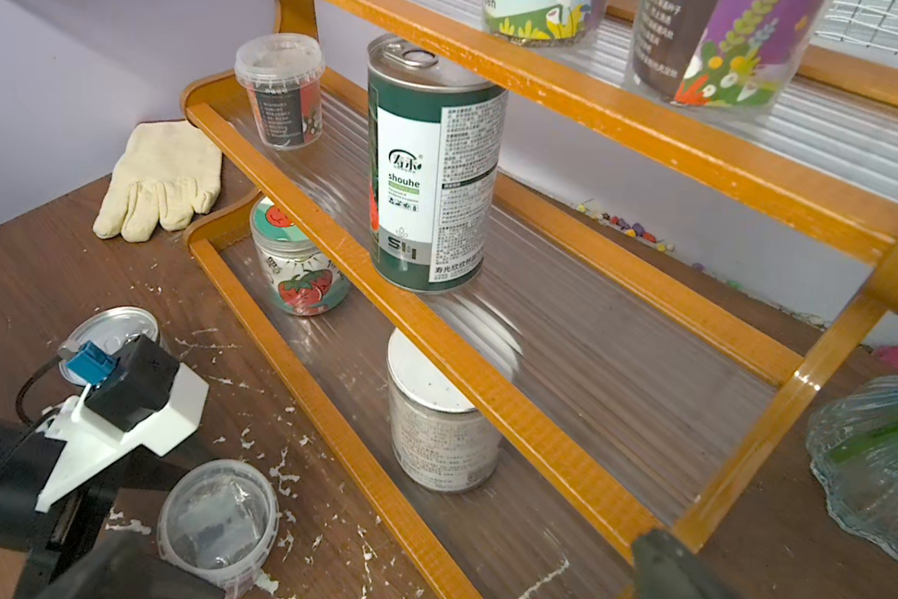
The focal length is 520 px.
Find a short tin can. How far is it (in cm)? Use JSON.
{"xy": [435, 107], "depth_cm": 23.6}
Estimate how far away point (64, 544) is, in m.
0.260
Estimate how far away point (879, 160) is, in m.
0.163
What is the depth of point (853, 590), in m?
0.335
